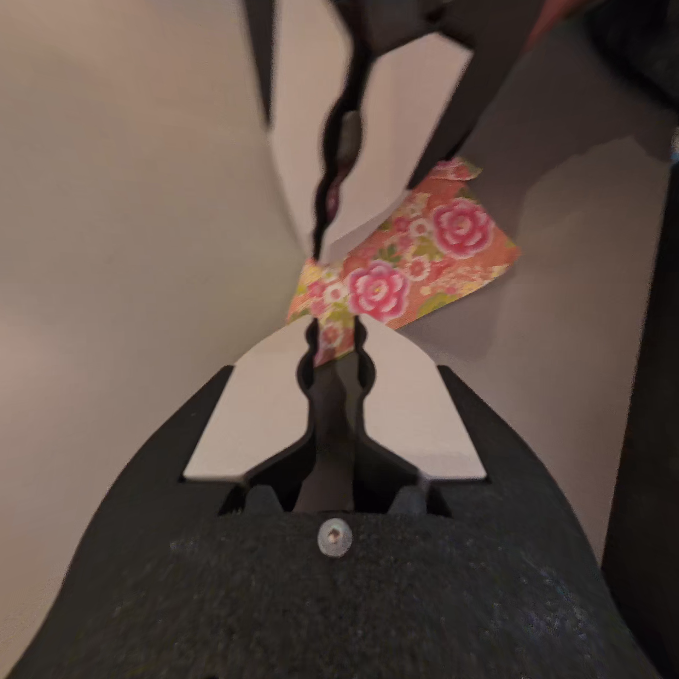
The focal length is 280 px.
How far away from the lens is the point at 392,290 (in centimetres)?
15.0

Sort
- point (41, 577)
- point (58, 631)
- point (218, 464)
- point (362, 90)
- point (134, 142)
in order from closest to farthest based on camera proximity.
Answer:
1. point (58, 631)
2. point (218, 464)
3. point (362, 90)
4. point (41, 577)
5. point (134, 142)

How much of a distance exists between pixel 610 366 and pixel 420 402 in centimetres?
12.7

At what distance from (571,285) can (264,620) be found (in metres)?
0.183

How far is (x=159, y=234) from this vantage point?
0.520 ft

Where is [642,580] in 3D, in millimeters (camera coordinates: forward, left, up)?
(127, -135, -108)

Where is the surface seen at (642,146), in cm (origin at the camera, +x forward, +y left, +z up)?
(15.9, -16.9, 10.7)

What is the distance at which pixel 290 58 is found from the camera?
97 mm

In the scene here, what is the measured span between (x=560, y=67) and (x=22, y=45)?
331 millimetres

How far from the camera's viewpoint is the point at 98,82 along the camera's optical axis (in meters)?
0.174

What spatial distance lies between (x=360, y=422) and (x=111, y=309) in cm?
15.4

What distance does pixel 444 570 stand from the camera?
4.5cm

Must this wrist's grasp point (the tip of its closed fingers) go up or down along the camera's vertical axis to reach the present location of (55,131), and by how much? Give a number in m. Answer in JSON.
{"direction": "up", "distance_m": 0.114}

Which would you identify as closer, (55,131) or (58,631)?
(58,631)

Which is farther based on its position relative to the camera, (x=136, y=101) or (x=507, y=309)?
(x=136, y=101)

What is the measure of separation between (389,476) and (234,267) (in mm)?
132

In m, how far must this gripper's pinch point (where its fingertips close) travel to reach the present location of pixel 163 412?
0.099

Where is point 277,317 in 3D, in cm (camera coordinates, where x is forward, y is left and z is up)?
(15.0, 3.2, 1.1)

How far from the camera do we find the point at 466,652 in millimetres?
38

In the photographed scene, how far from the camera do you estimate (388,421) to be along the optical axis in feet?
0.246

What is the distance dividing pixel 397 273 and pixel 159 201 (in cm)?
14.0

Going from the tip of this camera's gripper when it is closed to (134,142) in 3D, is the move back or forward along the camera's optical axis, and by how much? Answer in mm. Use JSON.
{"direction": "forward", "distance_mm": 24}

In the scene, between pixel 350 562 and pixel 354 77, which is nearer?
pixel 350 562

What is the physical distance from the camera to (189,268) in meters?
0.155

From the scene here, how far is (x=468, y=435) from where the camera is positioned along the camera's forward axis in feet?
0.233

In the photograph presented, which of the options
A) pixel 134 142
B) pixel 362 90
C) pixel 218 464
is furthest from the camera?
pixel 134 142

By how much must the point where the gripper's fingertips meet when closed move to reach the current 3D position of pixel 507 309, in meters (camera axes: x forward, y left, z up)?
(0.004, -0.088, 0.005)
